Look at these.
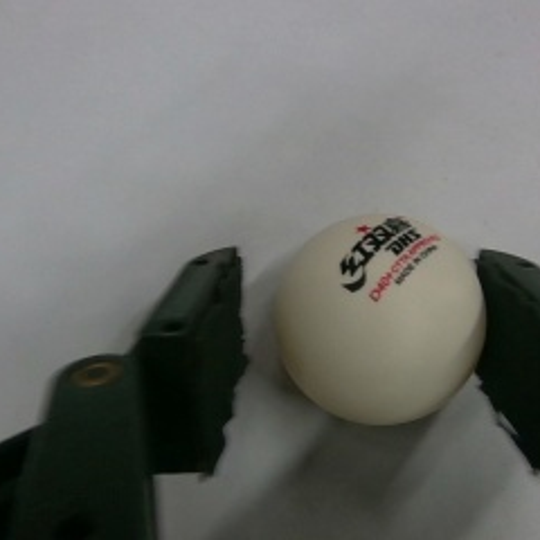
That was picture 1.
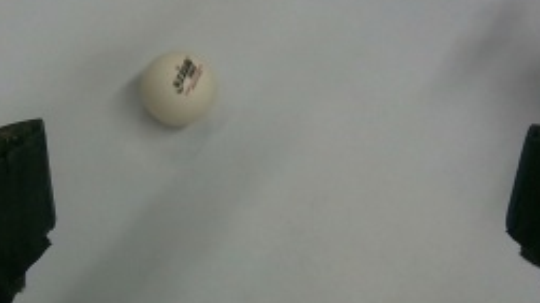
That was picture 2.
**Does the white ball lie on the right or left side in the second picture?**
Left.

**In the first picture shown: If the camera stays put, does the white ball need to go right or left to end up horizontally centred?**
Left.

